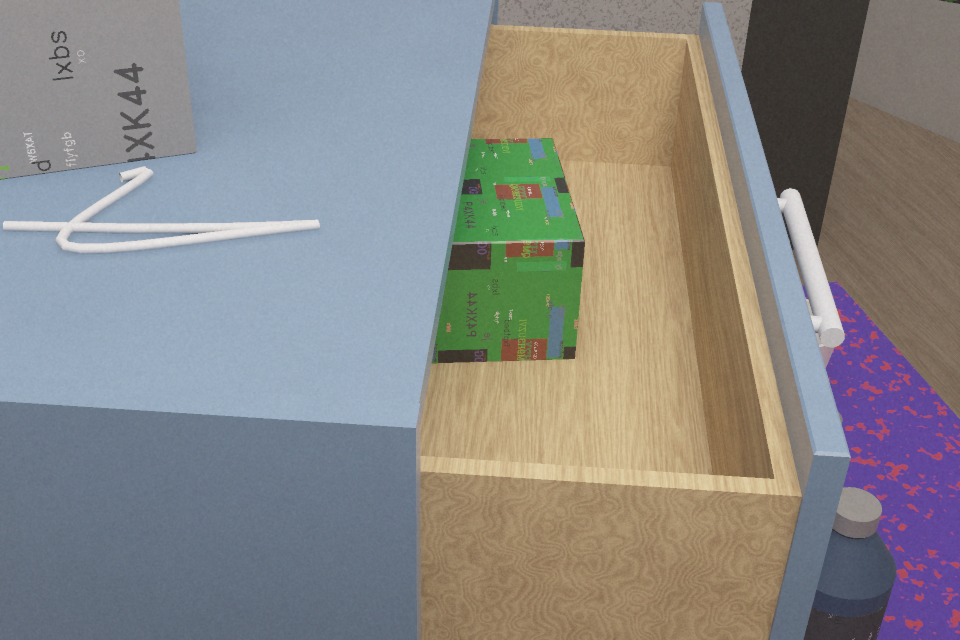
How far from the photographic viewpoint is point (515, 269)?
0.583m

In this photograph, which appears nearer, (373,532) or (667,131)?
(373,532)

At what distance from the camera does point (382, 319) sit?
42.1 cm

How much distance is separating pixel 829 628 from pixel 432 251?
16.12 inches

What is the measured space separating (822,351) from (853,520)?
282 millimetres

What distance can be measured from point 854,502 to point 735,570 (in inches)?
12.45

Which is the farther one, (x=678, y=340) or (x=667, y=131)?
(x=667, y=131)

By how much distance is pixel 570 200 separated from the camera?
0.609 meters

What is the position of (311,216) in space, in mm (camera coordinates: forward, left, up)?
(481, 68, 41)

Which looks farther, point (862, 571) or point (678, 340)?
point (862, 571)

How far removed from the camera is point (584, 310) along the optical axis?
25.79 inches

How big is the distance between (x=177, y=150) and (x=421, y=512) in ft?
0.673

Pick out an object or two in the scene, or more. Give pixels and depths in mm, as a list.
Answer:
- bottle [853, 574]: 709 mm

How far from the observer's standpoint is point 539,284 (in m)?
0.589

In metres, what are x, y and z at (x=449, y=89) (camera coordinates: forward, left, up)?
(0.589, 0.015, 0.113)

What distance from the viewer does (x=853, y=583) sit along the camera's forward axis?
0.709 meters

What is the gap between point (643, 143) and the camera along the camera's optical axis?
0.794m

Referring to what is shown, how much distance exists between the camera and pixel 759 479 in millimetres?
410
